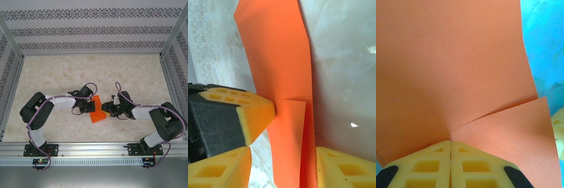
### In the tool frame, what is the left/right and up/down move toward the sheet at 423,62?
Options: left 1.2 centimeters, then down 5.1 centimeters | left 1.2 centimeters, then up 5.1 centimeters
left 1.2 centimeters, then up 5.1 centimeters

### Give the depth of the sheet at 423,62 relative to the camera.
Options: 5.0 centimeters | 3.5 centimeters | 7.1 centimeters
7.1 centimeters

